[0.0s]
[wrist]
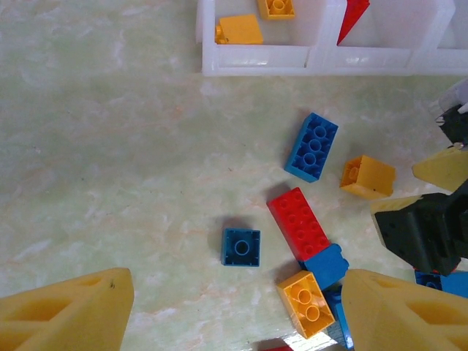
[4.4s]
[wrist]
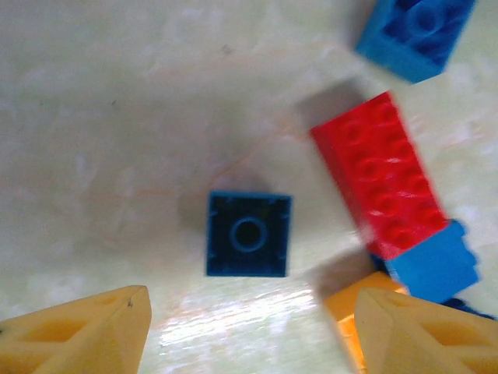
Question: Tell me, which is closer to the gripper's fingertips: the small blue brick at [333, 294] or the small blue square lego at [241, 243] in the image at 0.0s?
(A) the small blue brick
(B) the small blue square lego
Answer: (B) the small blue square lego

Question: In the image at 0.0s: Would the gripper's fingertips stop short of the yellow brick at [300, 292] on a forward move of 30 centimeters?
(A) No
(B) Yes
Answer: (A) No

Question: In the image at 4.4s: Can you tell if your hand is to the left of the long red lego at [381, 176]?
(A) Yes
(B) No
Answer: (A) Yes

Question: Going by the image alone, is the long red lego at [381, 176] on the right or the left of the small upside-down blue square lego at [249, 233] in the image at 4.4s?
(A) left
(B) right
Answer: (B) right

